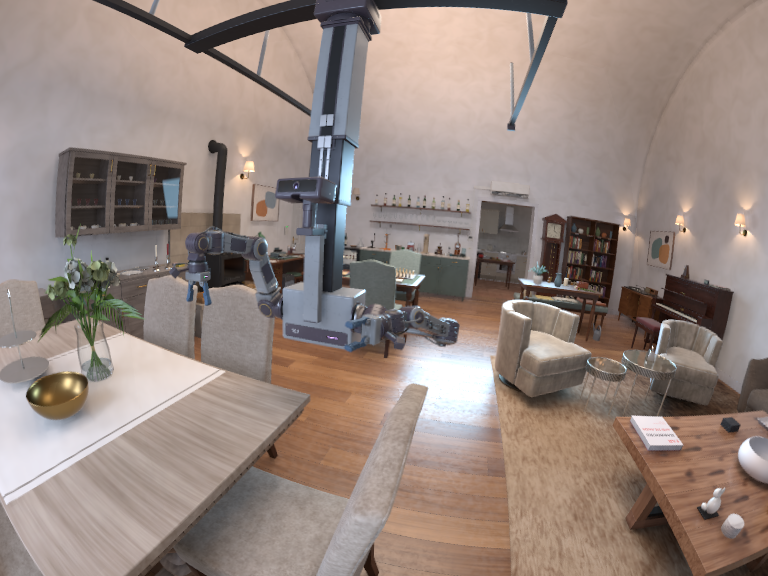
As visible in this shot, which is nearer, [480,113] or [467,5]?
[467,5]

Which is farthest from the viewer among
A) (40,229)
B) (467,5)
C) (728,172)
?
(728,172)

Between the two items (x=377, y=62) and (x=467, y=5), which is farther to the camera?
(x=377, y=62)

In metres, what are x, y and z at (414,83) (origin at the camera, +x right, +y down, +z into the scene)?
(0.606, -4.065, 5.558)

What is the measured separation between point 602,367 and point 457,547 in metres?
2.020

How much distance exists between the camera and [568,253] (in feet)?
20.056

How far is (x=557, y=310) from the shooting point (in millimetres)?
3039

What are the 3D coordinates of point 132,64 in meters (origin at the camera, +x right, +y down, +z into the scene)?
(-2.731, -2.427, 2.164)

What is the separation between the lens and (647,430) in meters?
1.332

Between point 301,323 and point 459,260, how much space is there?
555.1 cm

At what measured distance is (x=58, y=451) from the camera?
53.4cm

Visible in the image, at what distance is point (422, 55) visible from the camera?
16.154ft

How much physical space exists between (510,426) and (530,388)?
1.377ft

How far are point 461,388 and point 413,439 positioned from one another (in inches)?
37.50

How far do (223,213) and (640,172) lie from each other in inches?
326.84

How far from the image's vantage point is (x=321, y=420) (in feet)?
7.333

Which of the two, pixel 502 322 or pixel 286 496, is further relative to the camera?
pixel 502 322

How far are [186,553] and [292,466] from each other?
111.8cm

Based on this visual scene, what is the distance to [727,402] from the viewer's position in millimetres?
2075

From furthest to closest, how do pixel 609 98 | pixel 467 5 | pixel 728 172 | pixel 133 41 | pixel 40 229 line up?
pixel 609 98 → pixel 728 172 → pixel 133 41 → pixel 40 229 → pixel 467 5

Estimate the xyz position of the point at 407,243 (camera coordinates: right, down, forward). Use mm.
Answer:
(526, -997, 7213)

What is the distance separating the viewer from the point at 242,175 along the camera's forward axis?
457.6cm

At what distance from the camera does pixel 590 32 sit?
3.367 metres
